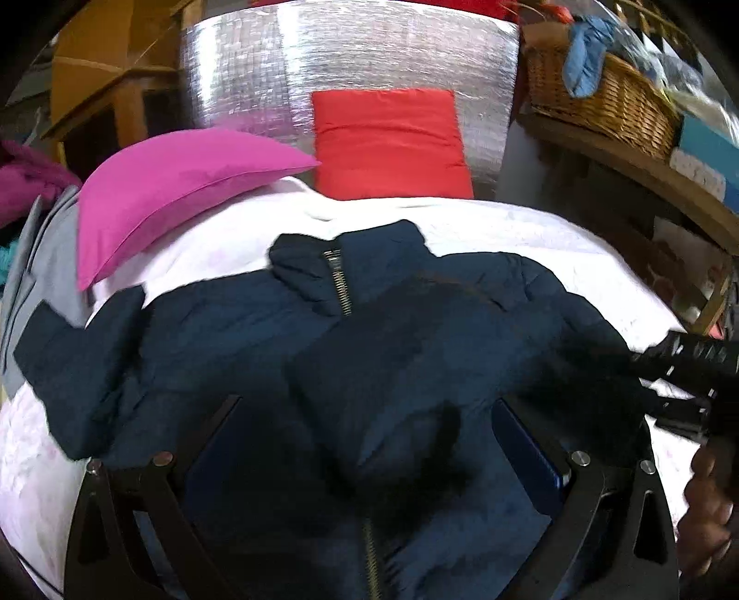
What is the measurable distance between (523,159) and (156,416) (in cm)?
109.6

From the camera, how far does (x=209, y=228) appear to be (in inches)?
14.47

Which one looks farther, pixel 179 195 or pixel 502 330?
pixel 179 195

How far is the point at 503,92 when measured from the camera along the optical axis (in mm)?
583

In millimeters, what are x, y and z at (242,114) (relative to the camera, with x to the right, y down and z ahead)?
(-365, -582, 607)

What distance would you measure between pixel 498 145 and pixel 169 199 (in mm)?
901

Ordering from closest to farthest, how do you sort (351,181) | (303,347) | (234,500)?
(234,500)
(303,347)
(351,181)

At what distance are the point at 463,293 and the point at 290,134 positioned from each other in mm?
758

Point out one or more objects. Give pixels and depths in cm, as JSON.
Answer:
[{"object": "navy puffer jacket", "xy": [240, 333], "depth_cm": 24.3}, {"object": "white bedspread", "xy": [508, 226], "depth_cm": 47.3}]

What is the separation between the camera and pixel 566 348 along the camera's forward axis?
19.2 centimetres

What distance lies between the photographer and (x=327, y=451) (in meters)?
0.171

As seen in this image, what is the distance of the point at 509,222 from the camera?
0.493 m

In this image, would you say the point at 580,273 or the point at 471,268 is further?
the point at 580,273

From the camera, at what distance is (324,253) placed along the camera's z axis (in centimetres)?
26.6

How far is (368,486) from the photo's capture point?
0.142 meters

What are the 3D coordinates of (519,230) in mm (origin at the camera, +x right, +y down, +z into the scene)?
(286, -161, 466)

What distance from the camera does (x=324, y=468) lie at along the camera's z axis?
16.3 cm

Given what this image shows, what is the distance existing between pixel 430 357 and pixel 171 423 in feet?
0.659
